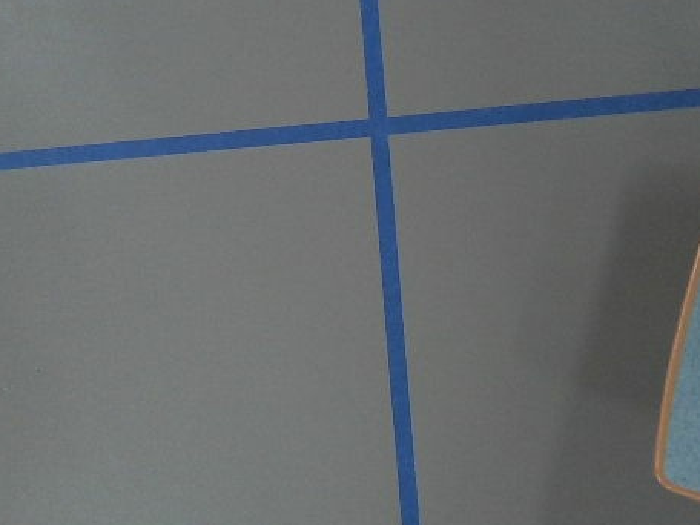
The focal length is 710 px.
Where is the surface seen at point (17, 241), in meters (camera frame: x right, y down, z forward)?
(-0.193, -0.012, 0.416)

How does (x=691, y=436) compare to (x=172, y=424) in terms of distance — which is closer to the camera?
(x=691, y=436)

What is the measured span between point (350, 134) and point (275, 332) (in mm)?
119

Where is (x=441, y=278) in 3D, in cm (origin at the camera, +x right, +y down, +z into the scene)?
(5.1, 0.9, 39.6)

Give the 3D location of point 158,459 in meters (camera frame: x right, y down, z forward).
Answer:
(-0.109, 0.113, 0.410)

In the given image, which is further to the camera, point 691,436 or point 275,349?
point 275,349

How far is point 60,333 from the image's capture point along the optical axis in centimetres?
41.4

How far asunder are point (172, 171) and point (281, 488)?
0.19m

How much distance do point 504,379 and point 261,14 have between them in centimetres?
24.6

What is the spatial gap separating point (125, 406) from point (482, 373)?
0.671ft

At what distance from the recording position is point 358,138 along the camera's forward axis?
1.310 feet

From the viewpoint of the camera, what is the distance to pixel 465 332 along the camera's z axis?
0.40m

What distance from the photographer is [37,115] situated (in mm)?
414

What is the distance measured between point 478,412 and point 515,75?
18.7 cm

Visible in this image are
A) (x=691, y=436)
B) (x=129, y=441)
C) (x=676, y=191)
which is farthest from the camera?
(x=129, y=441)

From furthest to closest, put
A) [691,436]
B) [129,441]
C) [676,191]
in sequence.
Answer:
[129,441], [676,191], [691,436]

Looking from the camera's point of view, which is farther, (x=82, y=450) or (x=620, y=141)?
(x=82, y=450)

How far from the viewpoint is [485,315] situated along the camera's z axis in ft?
1.29

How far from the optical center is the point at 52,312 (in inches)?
16.31

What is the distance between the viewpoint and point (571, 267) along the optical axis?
1.279ft

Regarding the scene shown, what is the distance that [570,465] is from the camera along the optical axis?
0.39 m

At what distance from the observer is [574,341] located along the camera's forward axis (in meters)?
0.39

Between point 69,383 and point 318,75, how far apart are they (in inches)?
8.94
